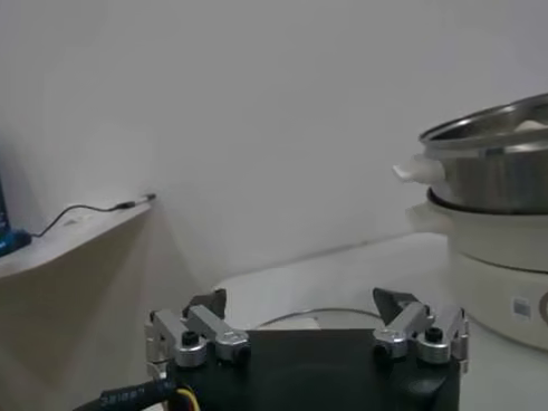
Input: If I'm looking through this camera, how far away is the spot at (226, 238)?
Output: 32 inches or so.
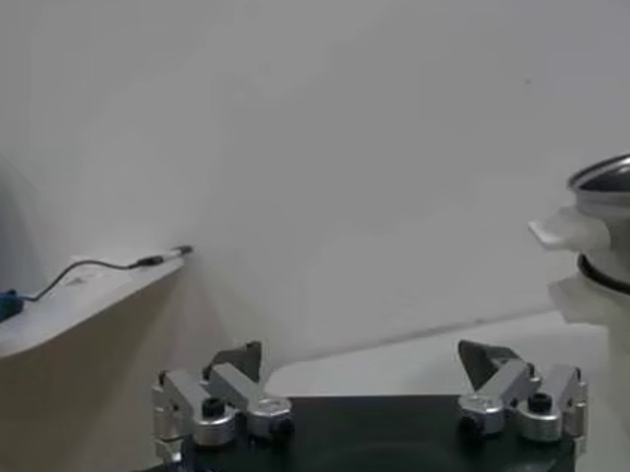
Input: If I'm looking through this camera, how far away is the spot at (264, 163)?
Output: 29 inches or so.
